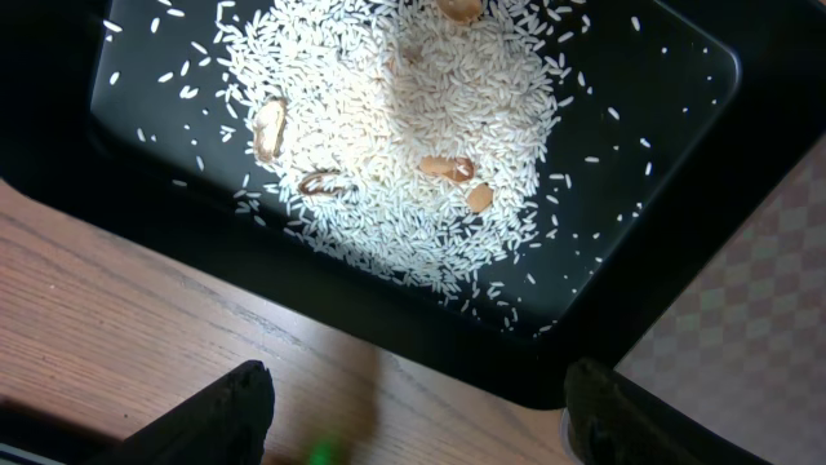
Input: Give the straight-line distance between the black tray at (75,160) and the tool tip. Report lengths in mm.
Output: 182 mm
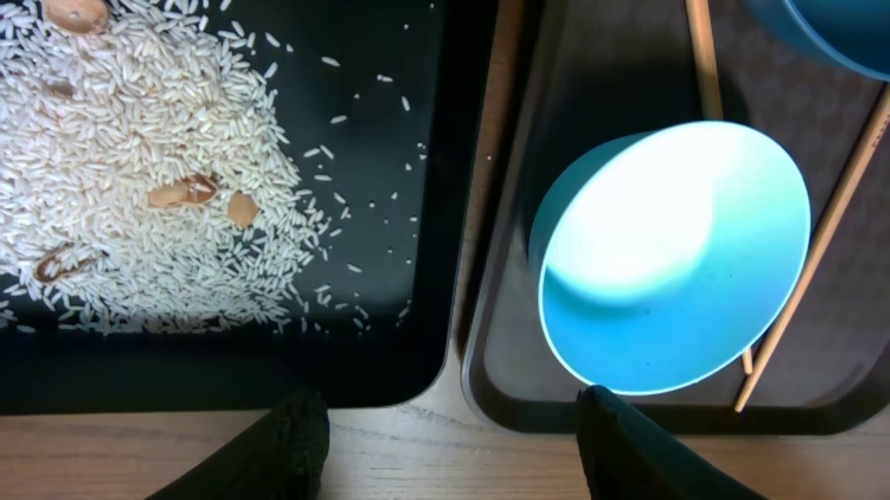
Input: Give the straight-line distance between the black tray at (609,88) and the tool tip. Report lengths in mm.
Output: 164 mm
